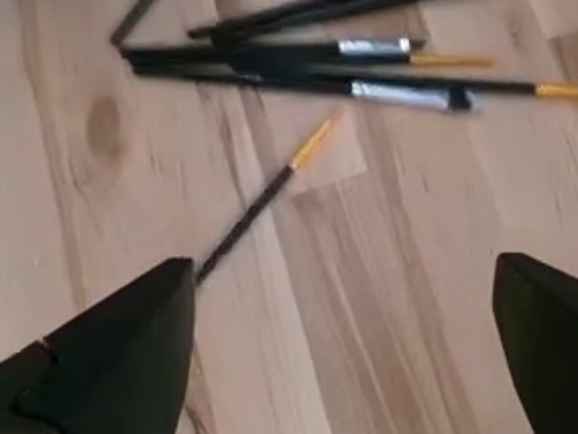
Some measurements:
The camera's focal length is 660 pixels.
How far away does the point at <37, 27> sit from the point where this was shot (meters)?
The camera is 0.322 m from the point at <37, 27>.
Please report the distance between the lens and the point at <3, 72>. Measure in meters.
0.321 m from the camera.
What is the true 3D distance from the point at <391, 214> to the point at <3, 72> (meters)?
My estimate is 0.203 m.
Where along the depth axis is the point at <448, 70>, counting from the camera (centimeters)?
Estimated at 27.8 cm.
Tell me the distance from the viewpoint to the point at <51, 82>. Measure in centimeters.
Looks like 31.5 cm.
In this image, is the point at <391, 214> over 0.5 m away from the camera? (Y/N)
N
